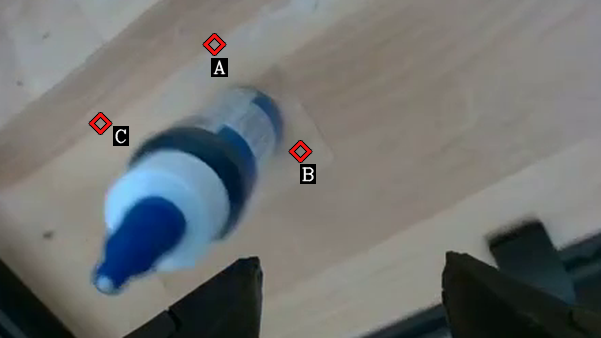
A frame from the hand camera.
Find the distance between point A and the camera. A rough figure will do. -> Depth: 0.18 metres.
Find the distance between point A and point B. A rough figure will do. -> About 0.06 metres, straight-line.
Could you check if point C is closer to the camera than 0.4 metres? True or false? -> true
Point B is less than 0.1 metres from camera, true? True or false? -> false
